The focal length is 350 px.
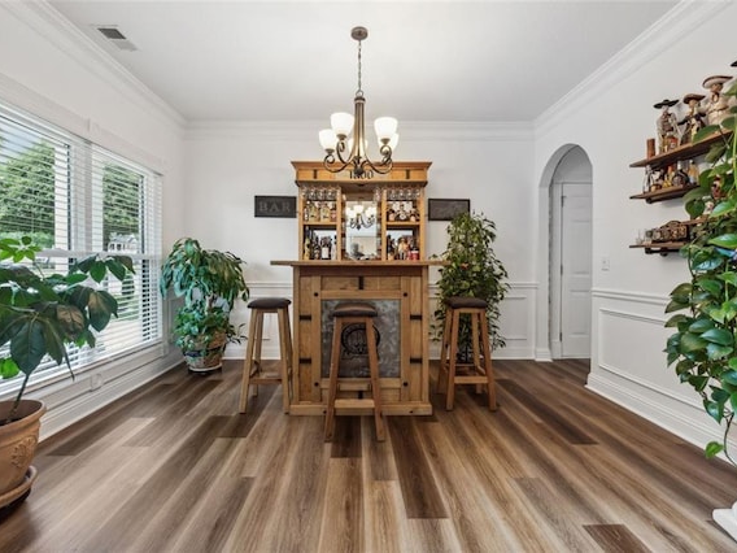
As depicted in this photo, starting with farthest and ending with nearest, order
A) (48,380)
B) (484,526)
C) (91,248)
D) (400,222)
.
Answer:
(400,222), (91,248), (48,380), (484,526)

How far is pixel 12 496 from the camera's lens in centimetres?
144

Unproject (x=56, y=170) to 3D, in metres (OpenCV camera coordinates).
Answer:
(-2.12, -0.72, 2.31)

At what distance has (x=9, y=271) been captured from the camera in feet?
4.84

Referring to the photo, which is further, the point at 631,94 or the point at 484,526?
the point at 631,94

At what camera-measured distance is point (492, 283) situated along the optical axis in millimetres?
3487

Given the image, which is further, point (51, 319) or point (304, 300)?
point (304, 300)

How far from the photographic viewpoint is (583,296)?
13.3 feet

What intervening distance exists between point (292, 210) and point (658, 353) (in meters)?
3.51

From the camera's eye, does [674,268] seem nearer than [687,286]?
No

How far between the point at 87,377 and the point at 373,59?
3.18m

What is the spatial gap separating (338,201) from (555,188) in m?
2.50

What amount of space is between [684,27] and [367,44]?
2.01 m

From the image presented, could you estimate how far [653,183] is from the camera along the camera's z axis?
2.45 meters

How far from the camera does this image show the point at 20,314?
1.45 metres

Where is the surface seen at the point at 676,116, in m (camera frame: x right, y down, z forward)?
(2.04, -1.06, 2.36)

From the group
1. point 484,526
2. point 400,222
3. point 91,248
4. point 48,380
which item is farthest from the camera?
point 400,222

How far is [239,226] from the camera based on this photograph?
399 centimetres

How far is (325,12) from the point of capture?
7.09ft

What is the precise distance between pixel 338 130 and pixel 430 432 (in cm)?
208

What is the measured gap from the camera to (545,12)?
7.17 ft

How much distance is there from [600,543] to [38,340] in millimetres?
2417

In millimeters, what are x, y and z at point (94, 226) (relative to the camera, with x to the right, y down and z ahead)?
(-2118, -385, 2632)
